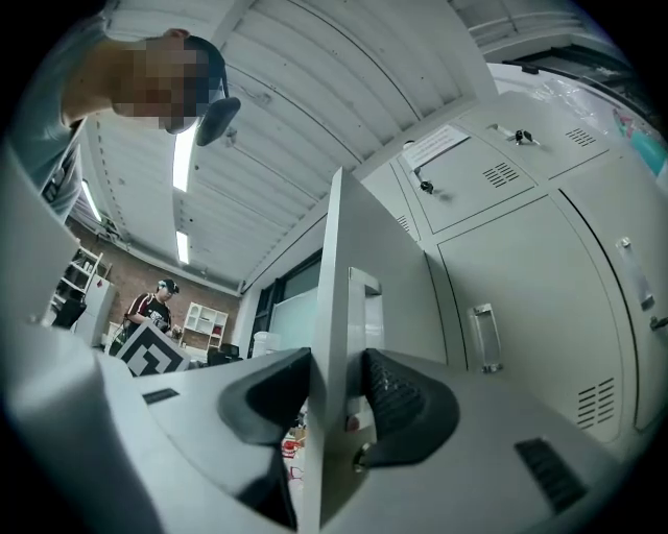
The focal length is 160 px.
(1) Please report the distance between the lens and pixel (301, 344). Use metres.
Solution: 1.87
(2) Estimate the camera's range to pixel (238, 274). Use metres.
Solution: 3.83
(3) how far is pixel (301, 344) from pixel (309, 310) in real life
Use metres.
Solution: 0.46
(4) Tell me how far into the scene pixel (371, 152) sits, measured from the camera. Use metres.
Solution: 1.43
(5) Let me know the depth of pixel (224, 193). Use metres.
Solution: 1.81
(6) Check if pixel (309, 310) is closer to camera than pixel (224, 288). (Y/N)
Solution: Y
